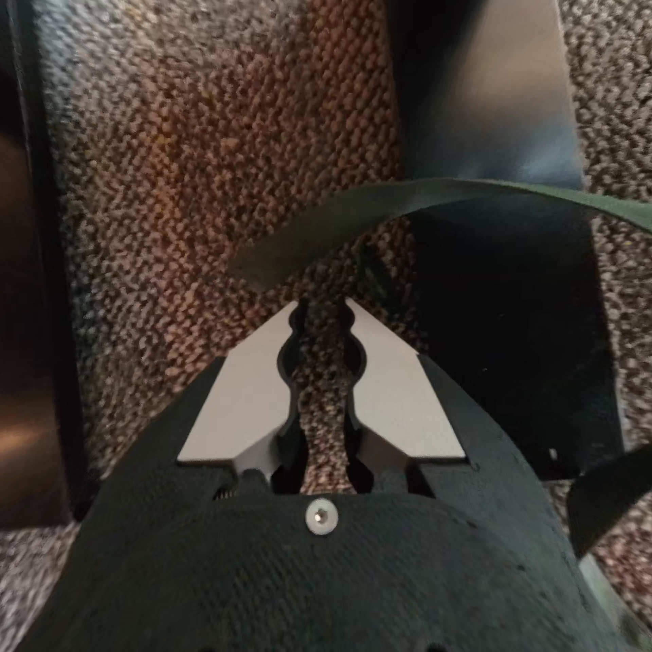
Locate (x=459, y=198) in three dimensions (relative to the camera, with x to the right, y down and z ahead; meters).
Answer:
(0.059, -0.057, 0.121)

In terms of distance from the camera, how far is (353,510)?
0.05 meters

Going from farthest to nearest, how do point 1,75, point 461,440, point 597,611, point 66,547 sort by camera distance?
point 66,547 > point 1,75 > point 461,440 > point 597,611

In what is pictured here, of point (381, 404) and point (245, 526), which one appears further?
point (381, 404)

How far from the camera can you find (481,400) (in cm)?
12.2

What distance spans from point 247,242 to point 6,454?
0.545ft

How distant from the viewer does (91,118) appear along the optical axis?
0.17 m

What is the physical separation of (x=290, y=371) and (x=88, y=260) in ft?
0.51

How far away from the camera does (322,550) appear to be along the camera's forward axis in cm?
4.6

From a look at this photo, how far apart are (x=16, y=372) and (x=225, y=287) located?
4.43 inches

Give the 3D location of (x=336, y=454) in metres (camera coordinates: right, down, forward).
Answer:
(0.006, 0.072, 0.155)

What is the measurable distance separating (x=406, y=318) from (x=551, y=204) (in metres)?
0.08

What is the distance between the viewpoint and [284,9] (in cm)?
16.1

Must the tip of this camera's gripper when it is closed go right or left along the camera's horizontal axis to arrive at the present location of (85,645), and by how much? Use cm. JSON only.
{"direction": "left", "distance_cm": 3.1}

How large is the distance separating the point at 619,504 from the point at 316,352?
15.7 cm

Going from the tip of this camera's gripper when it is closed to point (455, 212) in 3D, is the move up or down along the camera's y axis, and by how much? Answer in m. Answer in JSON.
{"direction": "up", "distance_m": 0.039}

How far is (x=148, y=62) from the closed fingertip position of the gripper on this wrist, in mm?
182

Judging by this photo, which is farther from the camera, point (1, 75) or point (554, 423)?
point (1, 75)

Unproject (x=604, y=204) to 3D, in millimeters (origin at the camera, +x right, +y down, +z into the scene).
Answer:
(120, -52, 118)

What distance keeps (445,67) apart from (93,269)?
0.718 feet

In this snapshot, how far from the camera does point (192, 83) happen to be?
0.16 meters

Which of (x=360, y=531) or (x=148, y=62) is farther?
(x=148, y=62)

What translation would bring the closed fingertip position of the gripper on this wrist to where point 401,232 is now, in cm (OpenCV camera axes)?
(4.4, -3.9, 0.1)

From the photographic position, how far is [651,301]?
0.14 metres

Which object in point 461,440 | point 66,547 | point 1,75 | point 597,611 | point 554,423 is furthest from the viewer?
point 66,547

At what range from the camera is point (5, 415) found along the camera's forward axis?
14.1 cm

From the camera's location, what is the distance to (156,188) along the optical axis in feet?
0.54
